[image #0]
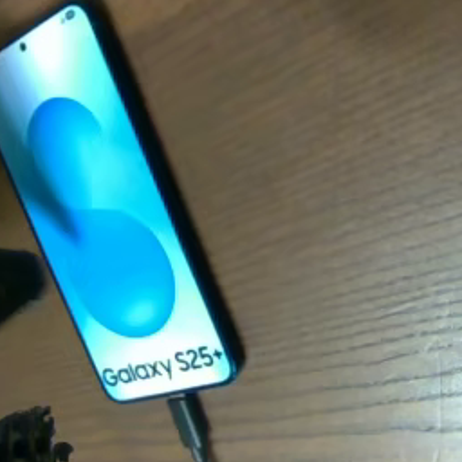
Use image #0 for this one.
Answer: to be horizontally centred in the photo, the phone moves right.
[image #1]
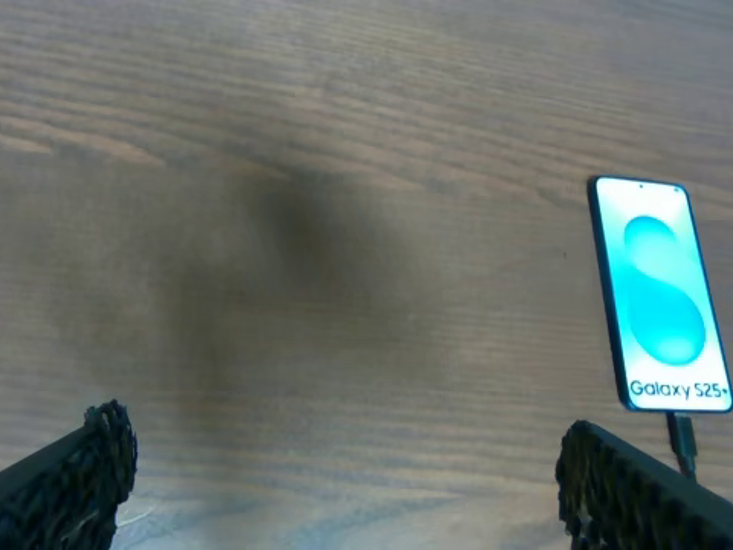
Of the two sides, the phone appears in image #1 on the right.
